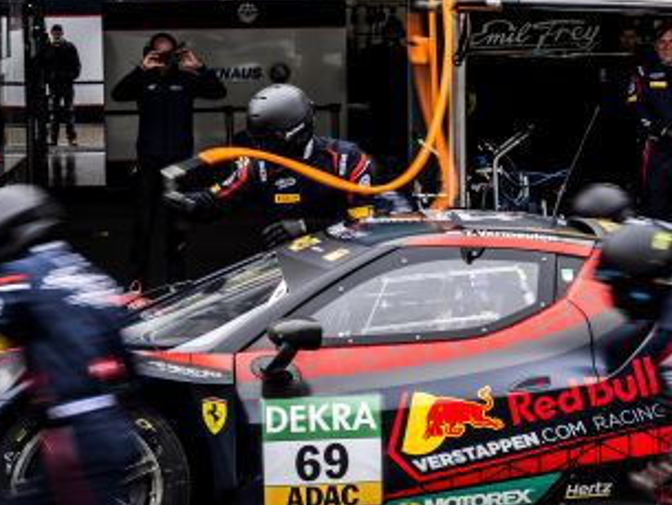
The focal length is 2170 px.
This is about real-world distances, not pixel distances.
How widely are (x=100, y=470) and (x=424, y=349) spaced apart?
1701 mm

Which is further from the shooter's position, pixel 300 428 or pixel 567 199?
pixel 567 199

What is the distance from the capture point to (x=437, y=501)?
8.02 metres

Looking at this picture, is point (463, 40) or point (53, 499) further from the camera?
point (463, 40)

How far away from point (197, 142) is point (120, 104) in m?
1.18

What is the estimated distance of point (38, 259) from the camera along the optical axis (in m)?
6.97

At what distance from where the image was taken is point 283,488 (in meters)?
8.01

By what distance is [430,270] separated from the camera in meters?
8.41

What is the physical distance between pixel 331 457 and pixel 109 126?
48.6 ft

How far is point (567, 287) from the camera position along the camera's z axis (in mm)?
8291

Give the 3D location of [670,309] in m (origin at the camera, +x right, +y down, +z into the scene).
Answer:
(1.12, 0.19, 7.21)

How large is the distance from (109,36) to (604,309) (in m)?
14.1

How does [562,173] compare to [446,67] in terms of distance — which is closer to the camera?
[446,67]

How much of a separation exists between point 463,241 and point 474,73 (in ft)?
33.2

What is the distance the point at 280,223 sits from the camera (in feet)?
35.0

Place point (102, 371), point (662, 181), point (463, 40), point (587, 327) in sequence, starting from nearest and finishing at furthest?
point (102, 371) → point (587, 327) → point (463, 40) → point (662, 181)

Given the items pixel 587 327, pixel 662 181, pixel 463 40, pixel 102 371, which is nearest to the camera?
pixel 102 371

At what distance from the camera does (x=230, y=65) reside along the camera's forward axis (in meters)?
21.3

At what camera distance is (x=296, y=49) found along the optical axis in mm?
21114

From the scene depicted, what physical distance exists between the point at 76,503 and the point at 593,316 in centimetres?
228

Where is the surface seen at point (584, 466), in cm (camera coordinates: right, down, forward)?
(92, 79, 801)

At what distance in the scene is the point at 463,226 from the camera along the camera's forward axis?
28.7ft

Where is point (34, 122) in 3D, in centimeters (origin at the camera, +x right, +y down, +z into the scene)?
(-295, -127, 2141)
